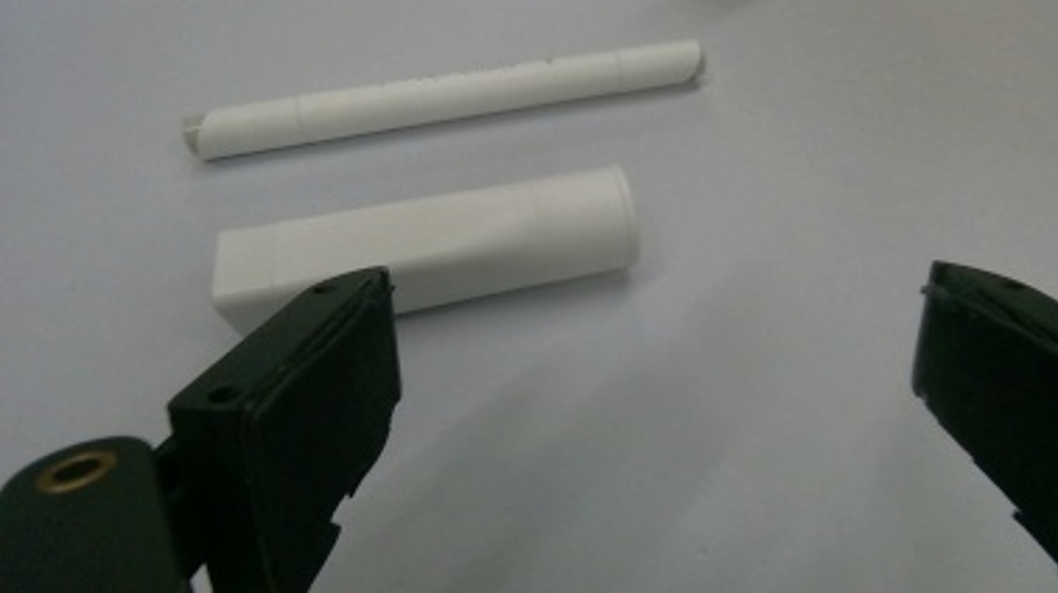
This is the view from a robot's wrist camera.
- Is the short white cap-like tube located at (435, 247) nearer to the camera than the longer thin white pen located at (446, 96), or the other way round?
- the short white cap-like tube
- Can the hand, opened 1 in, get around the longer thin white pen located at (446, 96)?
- yes
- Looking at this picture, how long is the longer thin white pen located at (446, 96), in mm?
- about 144 mm
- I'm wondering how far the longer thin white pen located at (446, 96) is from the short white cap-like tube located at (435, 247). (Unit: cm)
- about 6.1 cm
